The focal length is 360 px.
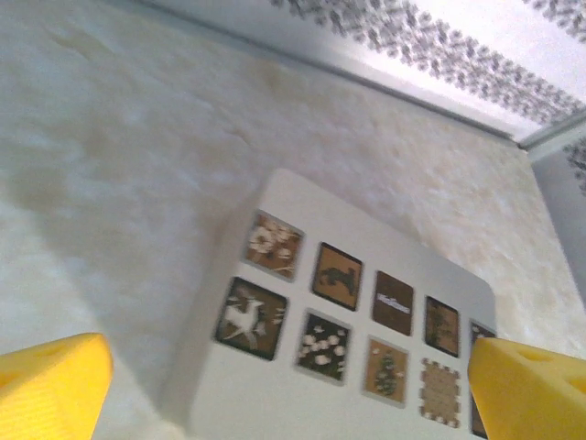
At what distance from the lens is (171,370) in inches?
10.01

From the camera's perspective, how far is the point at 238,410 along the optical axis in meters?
0.19

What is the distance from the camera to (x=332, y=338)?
0.23 m

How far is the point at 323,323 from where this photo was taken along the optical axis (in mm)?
230

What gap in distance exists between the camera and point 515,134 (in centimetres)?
70.1

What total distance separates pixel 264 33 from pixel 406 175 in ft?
0.82

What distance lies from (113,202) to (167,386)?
5.58 inches

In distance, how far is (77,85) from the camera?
0.30 meters

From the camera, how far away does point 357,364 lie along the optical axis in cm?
23.1

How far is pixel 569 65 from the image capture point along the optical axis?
1.777 feet

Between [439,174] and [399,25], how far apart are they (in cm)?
20.5

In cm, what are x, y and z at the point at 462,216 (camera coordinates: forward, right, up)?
(50.1, 24.6, 0.9)

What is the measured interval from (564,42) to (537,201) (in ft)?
0.85

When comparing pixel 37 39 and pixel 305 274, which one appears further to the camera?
pixel 37 39

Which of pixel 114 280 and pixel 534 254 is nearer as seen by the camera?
pixel 114 280

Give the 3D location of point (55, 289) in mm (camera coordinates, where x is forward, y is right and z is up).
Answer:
(238, -154, -44)

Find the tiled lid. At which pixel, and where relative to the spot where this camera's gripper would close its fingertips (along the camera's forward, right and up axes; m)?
(348, 366), offset (0.134, 0.038, -0.056)

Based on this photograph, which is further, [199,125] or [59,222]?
[199,125]
